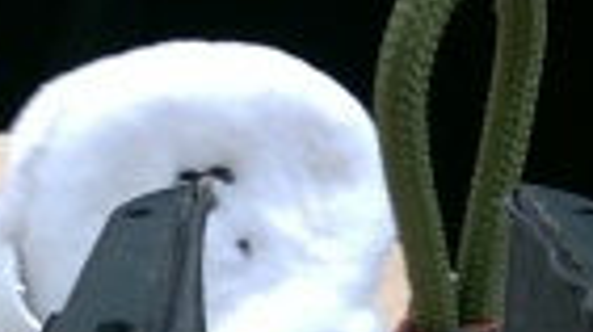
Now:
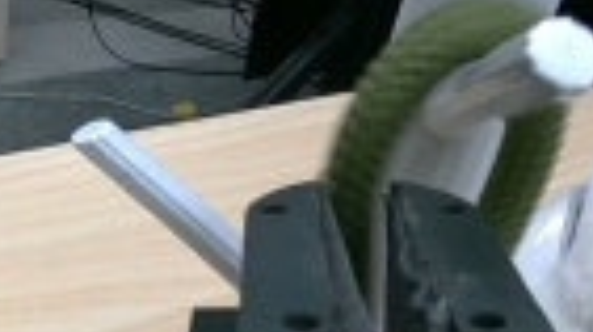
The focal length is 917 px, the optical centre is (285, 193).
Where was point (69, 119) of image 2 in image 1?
out of view
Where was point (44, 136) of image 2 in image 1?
out of view
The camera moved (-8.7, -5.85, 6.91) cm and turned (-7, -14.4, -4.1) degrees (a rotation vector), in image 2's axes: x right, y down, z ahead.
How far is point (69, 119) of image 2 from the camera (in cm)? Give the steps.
Same point in image 1: out of view, so can't triangulate
Estimated depth ≈ 152.6 cm
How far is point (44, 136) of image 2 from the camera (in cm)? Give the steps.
Same point in image 1: out of view, so can't triangulate
Estimated depth ≈ 146.6 cm
